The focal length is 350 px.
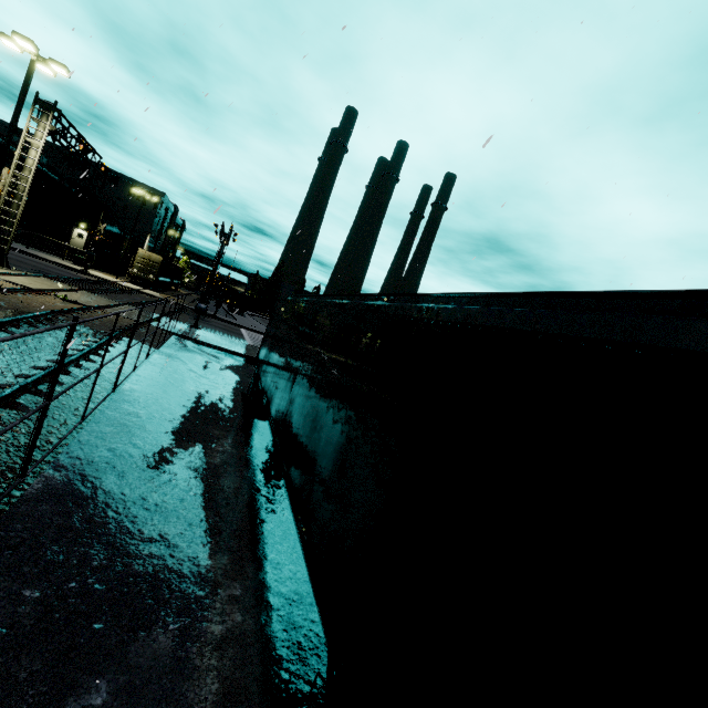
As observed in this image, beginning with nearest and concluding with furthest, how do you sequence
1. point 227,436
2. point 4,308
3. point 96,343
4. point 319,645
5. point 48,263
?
point 319,645
point 227,436
point 96,343
point 4,308
point 48,263

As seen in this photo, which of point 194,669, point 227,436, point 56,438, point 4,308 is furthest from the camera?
point 4,308

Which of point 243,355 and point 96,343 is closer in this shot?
point 96,343

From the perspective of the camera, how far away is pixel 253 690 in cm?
335

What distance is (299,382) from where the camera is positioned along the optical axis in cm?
623

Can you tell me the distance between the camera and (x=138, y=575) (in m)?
4.11

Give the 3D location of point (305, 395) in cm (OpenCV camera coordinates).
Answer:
(-76, 65, 557)

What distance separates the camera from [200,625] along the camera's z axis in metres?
3.79

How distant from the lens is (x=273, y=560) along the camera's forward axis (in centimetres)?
519

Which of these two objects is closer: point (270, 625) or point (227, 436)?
point (270, 625)

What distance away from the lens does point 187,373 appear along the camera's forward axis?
505 inches

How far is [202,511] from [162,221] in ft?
271

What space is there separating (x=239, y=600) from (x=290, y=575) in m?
0.88

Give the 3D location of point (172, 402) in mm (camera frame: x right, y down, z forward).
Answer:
(-4815, 1273, 9367)

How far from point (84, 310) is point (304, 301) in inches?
500

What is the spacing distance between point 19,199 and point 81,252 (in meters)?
29.7

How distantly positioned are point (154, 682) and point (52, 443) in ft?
12.8

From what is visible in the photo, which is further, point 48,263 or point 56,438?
point 48,263

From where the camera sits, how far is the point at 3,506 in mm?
3934

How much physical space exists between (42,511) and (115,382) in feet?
14.5

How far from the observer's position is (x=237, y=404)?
11977 millimetres

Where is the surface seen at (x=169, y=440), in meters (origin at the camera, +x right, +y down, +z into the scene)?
(-3.84, 1.81, 7.38)

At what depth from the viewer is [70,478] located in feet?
16.0
